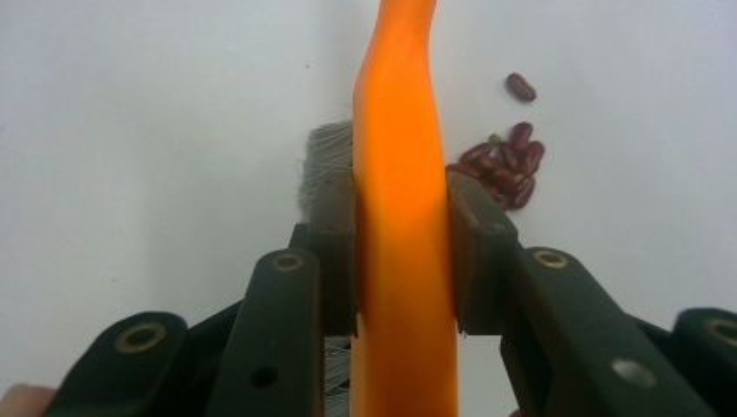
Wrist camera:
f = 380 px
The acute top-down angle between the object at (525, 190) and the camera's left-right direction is 59 degrees.
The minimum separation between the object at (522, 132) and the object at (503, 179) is 0.011 m.
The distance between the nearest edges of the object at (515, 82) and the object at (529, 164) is 0.021 m.
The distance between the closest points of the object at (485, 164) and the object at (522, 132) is 0.008 m.
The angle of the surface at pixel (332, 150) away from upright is 85 degrees.
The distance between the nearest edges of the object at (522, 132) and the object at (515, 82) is 0.012 m.
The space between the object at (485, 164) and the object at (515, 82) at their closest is 0.033 m.
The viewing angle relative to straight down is 17 degrees.
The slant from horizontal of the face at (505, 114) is 0 degrees.
